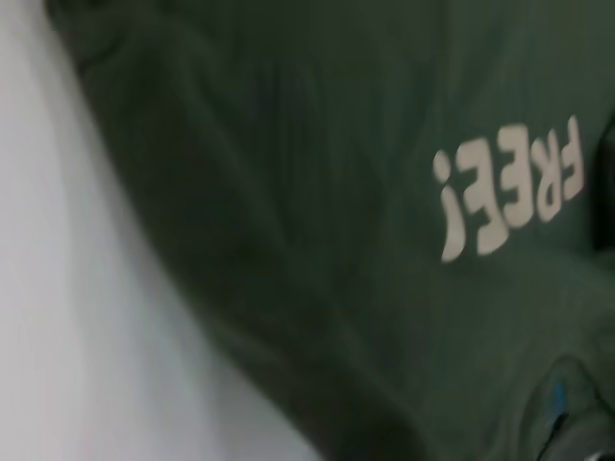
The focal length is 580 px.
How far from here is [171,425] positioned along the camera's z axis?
176 mm

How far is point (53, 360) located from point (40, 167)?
49 millimetres

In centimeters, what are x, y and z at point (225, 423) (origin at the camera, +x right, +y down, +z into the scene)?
(-2.4, 6.1, 19.1)

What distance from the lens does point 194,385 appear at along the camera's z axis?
183 millimetres

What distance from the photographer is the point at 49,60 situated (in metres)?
0.150

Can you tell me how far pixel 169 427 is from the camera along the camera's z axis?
0.574ft

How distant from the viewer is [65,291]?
0.154 metres

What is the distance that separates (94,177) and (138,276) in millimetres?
30

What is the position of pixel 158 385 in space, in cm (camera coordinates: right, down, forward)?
(-4.2, 4.4, 17.2)

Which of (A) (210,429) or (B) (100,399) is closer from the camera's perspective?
(B) (100,399)

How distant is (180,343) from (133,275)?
2.7 cm

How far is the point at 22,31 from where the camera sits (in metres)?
0.145

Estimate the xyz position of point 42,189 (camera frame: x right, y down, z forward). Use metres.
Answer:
(-0.065, -0.011, 0.149)

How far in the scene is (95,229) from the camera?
15.9cm

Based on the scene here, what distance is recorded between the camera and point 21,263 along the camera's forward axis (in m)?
0.146

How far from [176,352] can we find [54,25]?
0.096 meters

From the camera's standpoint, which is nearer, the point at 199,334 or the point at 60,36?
the point at 60,36

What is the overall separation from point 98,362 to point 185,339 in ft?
0.093

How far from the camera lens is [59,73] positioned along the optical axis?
15.1 centimetres

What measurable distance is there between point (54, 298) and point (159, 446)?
2.15 inches
